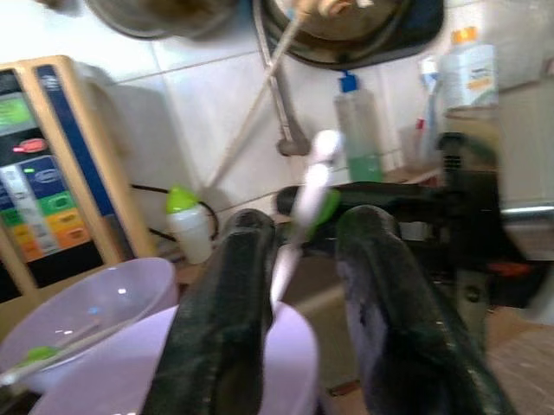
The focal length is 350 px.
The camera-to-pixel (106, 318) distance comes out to 12.9 inches.
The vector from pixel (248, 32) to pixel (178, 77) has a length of 5.3 inches.
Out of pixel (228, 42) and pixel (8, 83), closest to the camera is pixel (8, 83).
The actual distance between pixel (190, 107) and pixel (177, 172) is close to 4.1 inches.
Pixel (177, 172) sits 21.9 inches from the camera.
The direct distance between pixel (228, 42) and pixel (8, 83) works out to 12.5 inches.
